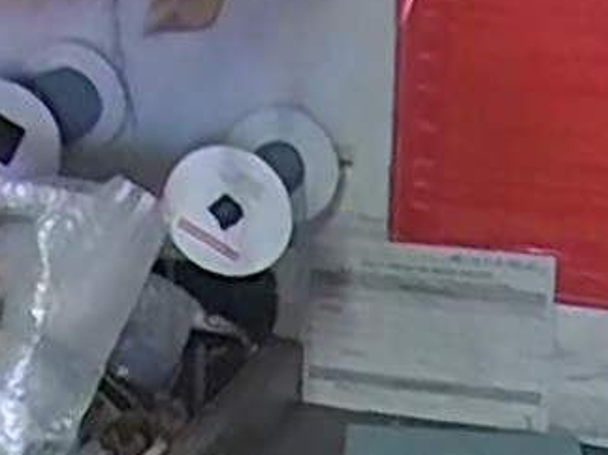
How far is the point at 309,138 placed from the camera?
1.293 meters

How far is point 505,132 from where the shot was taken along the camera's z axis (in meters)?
1.214

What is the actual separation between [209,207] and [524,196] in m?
0.318

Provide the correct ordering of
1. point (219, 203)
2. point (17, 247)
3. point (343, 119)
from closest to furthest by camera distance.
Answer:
point (17, 247), point (219, 203), point (343, 119)

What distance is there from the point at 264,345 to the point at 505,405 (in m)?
0.274

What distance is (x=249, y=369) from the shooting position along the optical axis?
4.572ft

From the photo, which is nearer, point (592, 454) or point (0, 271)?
point (0, 271)

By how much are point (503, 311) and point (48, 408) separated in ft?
1.767

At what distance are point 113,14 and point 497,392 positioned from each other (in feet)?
1.852

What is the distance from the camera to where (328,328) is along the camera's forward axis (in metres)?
1.385

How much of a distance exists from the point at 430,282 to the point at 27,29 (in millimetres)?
499

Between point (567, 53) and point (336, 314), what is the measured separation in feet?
1.315

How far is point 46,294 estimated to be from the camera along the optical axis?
92.4cm

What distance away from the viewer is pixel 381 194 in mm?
1294

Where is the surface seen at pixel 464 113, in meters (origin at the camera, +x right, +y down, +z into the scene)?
(0.156, -0.111, 1.219)

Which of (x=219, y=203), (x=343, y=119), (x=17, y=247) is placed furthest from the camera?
(x=343, y=119)

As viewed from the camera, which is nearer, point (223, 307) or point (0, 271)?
point (0, 271)

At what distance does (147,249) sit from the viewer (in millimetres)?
1036

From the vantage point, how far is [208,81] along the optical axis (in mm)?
1301

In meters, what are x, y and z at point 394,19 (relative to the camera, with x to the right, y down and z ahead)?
(0.087, -0.200, 1.206)

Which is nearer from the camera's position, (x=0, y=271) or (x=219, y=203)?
(x=0, y=271)

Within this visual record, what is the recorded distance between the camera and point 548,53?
1.156 metres

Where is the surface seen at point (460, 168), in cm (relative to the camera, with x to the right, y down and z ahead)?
(15.6, -5.9, 124.7)
